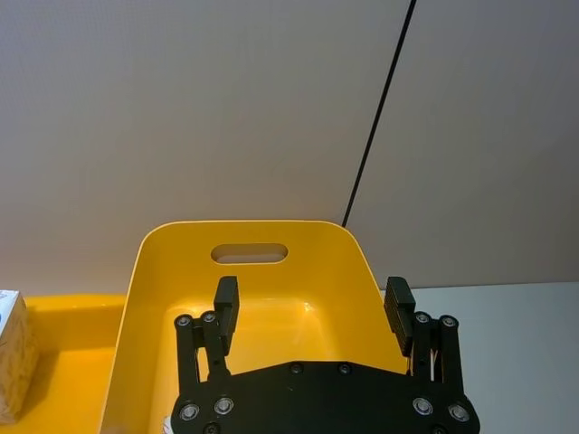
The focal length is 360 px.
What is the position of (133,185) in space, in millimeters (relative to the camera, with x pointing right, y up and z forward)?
(-135, 27, 304)

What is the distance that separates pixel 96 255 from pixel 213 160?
0.532 feet

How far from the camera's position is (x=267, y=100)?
0.271m

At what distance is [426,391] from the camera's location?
0.114 metres

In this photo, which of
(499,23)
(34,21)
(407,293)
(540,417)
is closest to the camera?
(407,293)

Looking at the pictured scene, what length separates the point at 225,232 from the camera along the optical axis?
351mm

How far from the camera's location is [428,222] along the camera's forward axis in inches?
15.34

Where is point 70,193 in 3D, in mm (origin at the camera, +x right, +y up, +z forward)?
(-188, 20, 300)

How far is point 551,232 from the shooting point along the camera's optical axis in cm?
43.0

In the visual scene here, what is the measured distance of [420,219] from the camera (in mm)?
385

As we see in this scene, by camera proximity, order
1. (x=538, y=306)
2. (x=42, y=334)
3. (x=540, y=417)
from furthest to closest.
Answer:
(x=538, y=306) > (x=540, y=417) > (x=42, y=334)

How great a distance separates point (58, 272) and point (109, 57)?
23.6cm

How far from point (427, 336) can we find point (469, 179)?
0.260 meters

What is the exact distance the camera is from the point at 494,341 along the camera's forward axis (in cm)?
42.9

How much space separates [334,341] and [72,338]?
260 millimetres

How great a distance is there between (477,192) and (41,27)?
0.389 metres

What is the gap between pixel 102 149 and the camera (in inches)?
10.95

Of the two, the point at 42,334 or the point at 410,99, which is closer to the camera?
the point at 410,99

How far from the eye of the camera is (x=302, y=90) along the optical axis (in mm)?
270

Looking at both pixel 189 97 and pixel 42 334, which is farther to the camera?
pixel 42 334

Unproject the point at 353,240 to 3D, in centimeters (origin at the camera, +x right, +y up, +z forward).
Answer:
(6.2, -2.3, 35.5)

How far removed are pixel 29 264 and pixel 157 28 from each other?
0.267 meters

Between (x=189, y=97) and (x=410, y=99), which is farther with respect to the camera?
(x=410, y=99)
